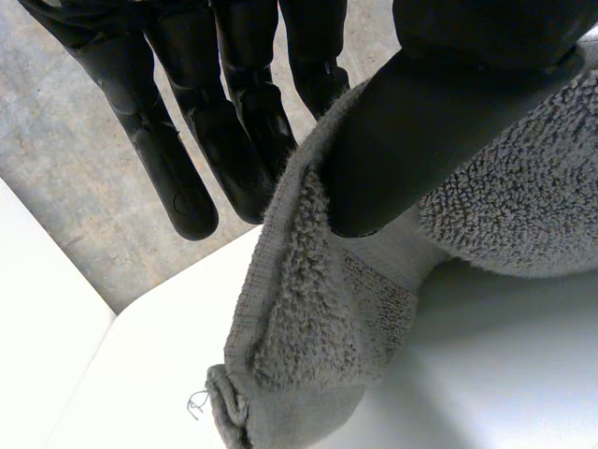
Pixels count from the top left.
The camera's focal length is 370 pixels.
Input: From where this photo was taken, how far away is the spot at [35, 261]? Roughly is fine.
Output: I'd say 51 cm.
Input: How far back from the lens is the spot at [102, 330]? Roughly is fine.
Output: 56 cm from the camera.
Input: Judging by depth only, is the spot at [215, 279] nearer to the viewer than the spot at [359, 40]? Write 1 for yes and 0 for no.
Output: 1
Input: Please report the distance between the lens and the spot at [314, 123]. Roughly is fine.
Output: Looks like 63 cm.
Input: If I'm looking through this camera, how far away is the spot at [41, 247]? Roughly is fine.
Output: It's 54 cm away.
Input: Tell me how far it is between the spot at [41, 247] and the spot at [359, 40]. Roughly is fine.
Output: It's about 59 cm.
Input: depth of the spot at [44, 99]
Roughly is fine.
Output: Approximately 54 cm.
